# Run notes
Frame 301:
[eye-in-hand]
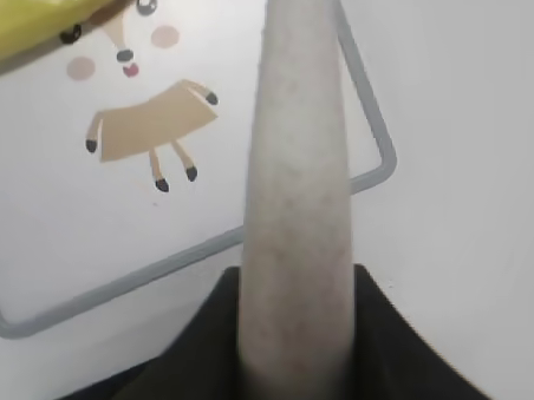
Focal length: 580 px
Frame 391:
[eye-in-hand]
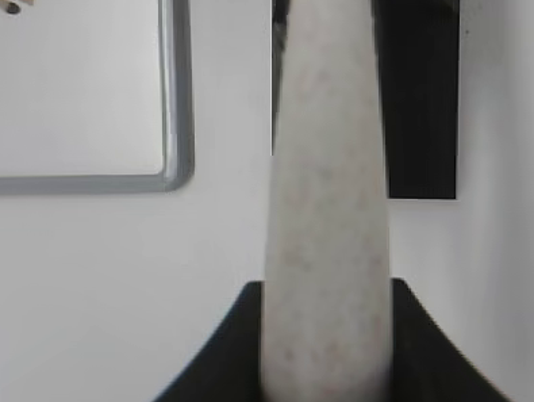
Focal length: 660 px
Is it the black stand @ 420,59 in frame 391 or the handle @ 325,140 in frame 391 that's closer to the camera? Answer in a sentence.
Looking at the black stand @ 420,59 in frame 391 and the handle @ 325,140 in frame 391, what sits nearer the lens is the handle.

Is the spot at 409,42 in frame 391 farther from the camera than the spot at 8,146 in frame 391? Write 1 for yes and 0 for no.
0

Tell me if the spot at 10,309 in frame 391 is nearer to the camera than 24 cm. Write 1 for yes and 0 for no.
0

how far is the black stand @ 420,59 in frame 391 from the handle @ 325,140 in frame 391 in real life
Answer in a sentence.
The vector from the handle @ 325,140 in frame 391 to the black stand @ 420,59 in frame 391 has a length of 19.4 cm.

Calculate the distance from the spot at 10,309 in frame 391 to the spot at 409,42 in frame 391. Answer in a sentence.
As the crow flies, the spot at 10,309 in frame 391 to the spot at 409,42 in frame 391 is 21.8 cm.

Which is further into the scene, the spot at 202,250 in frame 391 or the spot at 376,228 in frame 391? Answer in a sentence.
Of the spot at 202,250 in frame 391 and the spot at 376,228 in frame 391, the one farther from the camera is the spot at 202,250 in frame 391.

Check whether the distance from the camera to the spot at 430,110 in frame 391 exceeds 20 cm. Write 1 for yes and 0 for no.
1

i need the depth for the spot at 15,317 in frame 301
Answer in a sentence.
The z-distance from the camera to the spot at 15,317 in frame 301 is 30.4 cm.

